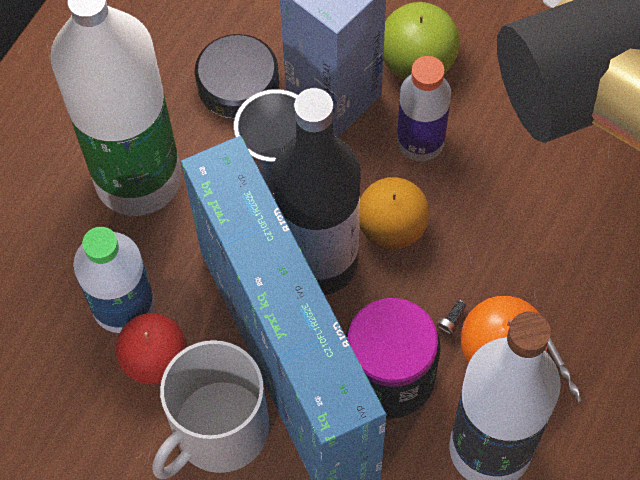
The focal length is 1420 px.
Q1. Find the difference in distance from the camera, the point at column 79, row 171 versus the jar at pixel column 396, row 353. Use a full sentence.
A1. From the camera, the point at column 79, row 171 is more distant than the jar at pixel column 396, row 353 by 19 cm.

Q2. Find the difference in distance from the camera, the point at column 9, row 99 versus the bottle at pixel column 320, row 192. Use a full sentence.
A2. From the camera, the point at column 9, row 99 is more distant than the bottle at pixel column 320, row 192 by 28 cm.

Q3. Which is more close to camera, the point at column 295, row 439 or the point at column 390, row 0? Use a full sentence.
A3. Depth-wise, of the point at column 295, row 439 and the point at column 390, row 0, the nearer is the point at column 295, row 439.

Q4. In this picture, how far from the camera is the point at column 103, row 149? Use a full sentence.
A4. In camera coordinates, the point at column 103, row 149 has a depth of 128 cm.

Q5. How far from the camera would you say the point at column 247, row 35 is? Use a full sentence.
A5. The estimated depth of the point at column 247, row 35 from the camera is 145 cm.

